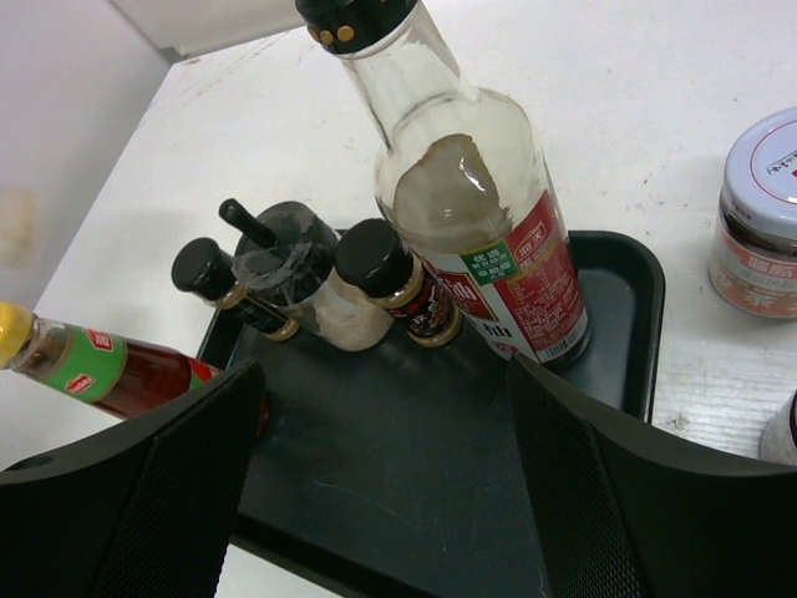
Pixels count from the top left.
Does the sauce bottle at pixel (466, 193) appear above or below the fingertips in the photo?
above

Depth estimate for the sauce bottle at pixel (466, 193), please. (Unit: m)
0.164 m

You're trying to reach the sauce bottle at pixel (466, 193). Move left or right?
right

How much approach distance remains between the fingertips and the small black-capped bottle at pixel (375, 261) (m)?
0.103 m

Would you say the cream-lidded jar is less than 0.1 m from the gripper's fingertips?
no

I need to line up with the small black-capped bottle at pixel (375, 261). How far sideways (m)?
left by 0.008 m

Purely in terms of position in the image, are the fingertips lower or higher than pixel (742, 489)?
higher

